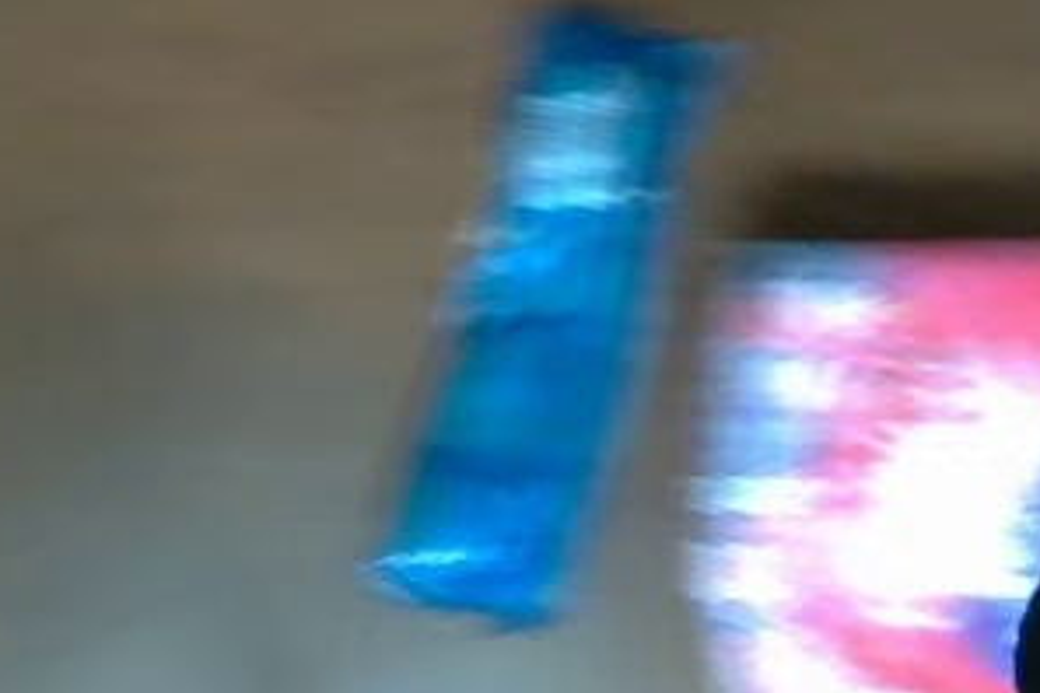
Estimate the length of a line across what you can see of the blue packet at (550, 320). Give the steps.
Actual size ~ 19.3 cm
Endpoints: (462, 610), (640, 28)
Size in the image = sqrt((640 - 462)**2 + (610 - 28)**2) = 609 px
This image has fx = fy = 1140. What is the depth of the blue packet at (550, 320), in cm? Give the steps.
Distance from the camera = focal length * actual size / size in the image = 1140 * 19.3 / 609 = 36.1 cm
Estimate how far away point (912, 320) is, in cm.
31.3
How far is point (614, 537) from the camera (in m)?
0.37
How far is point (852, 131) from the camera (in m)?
0.38
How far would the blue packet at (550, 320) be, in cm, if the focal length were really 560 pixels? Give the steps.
Distance from the camera = focal length * actual size / size in the image = 560 * 19.3 / 609 = 17.7 cm
